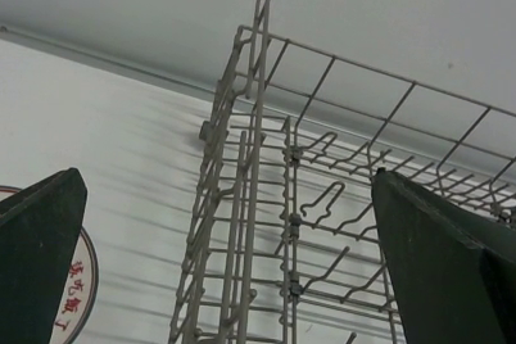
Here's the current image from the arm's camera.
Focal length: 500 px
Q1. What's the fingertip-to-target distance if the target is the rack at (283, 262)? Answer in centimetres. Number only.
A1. 39.4

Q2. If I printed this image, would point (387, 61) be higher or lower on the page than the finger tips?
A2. higher

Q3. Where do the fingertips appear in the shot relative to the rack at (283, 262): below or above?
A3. above

